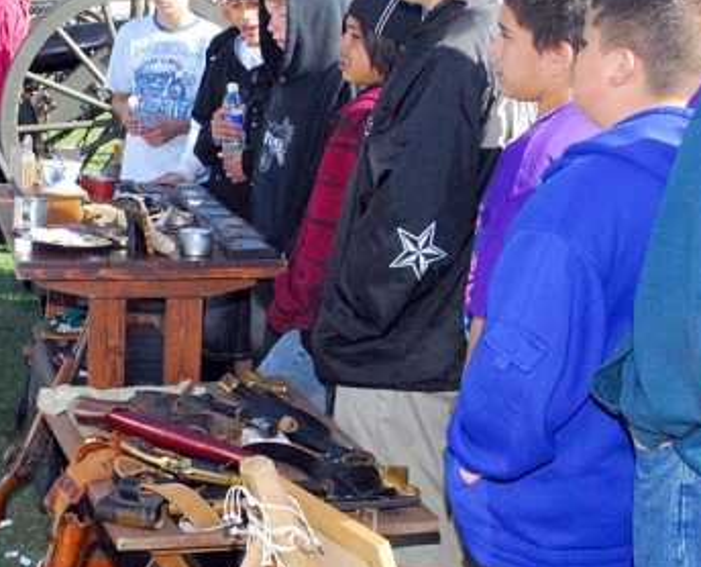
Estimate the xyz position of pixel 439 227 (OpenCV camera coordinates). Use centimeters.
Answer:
(21, -13, 313)

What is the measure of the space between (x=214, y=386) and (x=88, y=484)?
0.75 metres

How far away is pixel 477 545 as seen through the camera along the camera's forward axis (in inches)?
93.9

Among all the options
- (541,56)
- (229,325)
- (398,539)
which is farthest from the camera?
(229,325)

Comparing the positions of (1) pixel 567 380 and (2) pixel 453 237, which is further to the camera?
(2) pixel 453 237

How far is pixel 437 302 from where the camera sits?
328 centimetres

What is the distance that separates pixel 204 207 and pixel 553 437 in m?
2.90

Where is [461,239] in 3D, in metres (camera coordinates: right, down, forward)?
(0.27, -0.11, 3.18)

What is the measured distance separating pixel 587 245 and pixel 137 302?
8.68 ft

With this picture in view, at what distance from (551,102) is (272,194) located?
180 centimetres

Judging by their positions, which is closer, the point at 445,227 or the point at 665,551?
the point at 665,551

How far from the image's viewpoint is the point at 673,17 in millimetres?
2263

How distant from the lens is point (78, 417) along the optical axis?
327 centimetres

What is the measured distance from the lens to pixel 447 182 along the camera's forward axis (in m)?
3.12

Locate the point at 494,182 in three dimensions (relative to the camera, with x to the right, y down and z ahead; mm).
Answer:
(315, -221, 2874)

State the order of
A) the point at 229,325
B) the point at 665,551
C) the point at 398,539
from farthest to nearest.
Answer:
the point at 229,325
the point at 398,539
the point at 665,551

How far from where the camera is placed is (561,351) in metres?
2.17

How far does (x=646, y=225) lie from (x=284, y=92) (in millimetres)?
2445

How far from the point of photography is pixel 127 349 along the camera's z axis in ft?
14.3

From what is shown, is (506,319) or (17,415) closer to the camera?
(506,319)

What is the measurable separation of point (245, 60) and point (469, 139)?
92.8 inches

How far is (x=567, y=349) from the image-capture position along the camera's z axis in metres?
2.18

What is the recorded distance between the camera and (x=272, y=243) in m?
4.56
